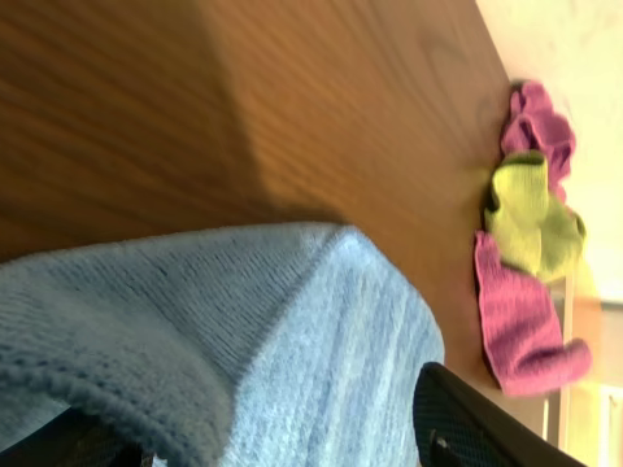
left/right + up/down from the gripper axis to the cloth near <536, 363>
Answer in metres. 0.251 metres to the right, 0.227 metres down.
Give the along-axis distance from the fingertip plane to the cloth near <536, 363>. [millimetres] 247 millimetres.
